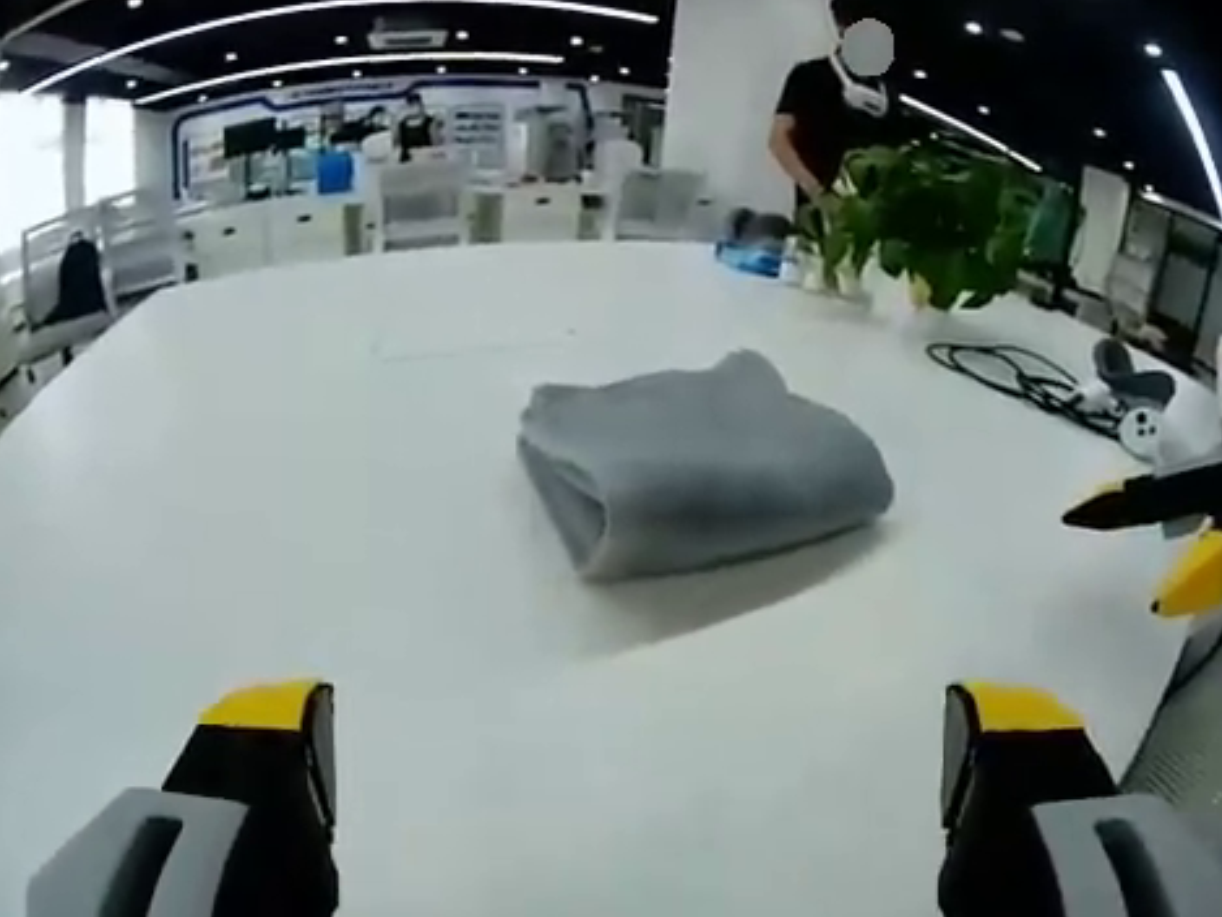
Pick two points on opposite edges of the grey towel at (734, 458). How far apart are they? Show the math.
True size: about 19.8 cm
Endpoints: (539, 492), (867, 436)
Apparent size = sqrt((867 - 539)^2 + (492 - 436)^2) = 333 px
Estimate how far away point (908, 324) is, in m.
0.810
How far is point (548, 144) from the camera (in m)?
3.140
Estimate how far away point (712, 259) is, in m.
1.069
